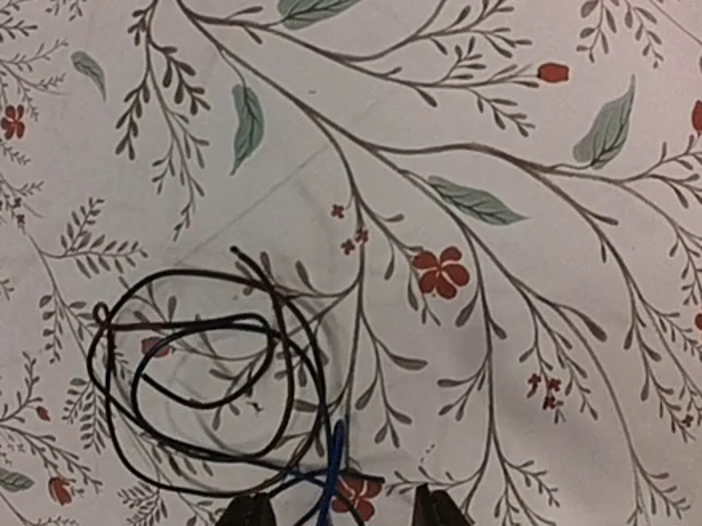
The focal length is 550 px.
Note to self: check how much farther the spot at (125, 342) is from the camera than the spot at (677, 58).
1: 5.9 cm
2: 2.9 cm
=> 2
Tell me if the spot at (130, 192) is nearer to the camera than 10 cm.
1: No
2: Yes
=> 1
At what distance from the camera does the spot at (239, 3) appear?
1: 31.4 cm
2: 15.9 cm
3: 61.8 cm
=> 2
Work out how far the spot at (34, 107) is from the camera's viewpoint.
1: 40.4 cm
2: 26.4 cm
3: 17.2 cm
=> 3
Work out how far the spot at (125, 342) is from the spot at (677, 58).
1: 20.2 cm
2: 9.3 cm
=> 1
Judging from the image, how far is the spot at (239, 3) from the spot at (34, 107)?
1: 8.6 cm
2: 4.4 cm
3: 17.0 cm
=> 1
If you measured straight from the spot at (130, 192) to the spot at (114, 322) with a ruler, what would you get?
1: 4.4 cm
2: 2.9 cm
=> 1
